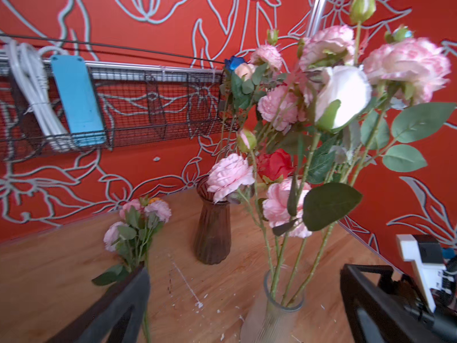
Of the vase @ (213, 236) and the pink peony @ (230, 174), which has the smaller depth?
the pink peony
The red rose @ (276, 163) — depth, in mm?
330 mm
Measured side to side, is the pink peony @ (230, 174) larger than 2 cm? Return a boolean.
true
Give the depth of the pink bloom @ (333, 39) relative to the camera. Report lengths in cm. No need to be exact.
23 cm
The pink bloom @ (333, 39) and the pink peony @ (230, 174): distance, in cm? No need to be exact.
20 cm
